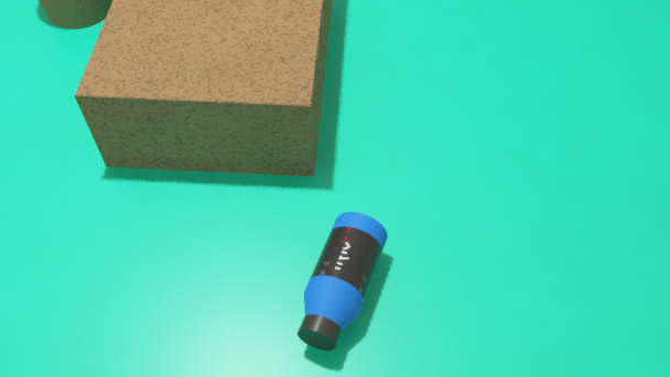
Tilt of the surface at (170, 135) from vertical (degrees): 0
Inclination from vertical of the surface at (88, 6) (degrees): 4
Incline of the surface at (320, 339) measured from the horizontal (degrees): 89
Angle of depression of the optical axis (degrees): 52
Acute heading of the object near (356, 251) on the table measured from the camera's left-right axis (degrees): 70
